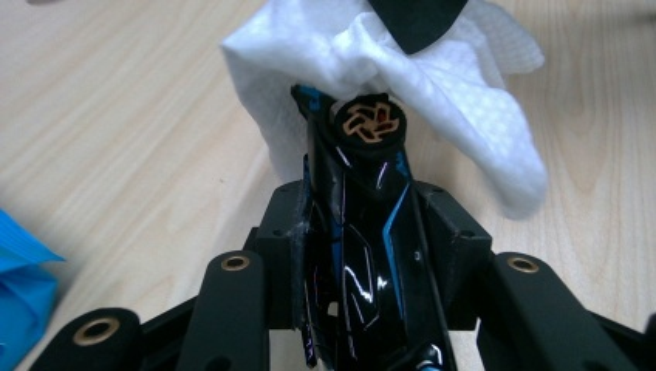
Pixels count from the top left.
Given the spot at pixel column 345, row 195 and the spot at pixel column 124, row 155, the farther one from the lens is the spot at pixel column 124, row 155.
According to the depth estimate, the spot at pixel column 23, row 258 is 13cm from the camera.
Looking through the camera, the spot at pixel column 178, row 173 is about 18cm away.
